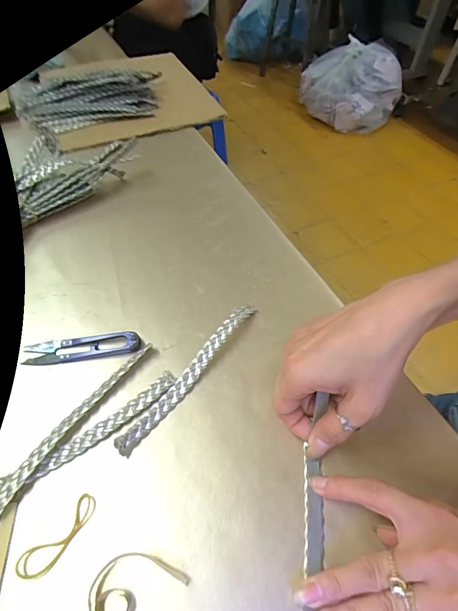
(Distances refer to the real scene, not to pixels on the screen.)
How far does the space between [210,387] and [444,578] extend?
0.610 feet

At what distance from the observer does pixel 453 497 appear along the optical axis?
0.823 feet

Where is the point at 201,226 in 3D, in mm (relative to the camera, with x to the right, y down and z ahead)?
(-33, -93, 413)

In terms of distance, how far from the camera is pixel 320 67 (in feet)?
6.528

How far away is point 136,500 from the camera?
24.7 centimetres

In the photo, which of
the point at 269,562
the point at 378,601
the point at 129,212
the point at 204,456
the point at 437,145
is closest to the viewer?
the point at 378,601

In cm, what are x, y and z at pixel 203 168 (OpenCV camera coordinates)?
(-3.4, -18.2, 47.2)

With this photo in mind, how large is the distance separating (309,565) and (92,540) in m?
0.142

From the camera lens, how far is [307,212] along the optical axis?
5.032 feet

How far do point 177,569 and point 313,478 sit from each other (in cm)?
10.6

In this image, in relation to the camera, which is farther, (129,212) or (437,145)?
(437,145)

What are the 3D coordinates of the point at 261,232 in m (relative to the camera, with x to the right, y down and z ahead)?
(0.037, -0.084, 0.406)

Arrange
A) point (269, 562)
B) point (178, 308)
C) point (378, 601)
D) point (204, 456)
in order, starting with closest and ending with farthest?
point (378, 601)
point (269, 562)
point (204, 456)
point (178, 308)

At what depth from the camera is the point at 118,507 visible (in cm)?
24.5

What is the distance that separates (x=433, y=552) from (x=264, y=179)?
5.199ft

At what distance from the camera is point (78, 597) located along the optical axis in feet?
0.707

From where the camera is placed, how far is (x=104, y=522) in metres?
0.240

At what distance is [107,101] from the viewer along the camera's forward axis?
54.1 cm

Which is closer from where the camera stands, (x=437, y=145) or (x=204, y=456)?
(x=204, y=456)

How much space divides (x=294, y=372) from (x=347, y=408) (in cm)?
4.1

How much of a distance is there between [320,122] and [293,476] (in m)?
2.201

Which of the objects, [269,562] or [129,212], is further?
[129,212]

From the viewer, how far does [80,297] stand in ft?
1.135
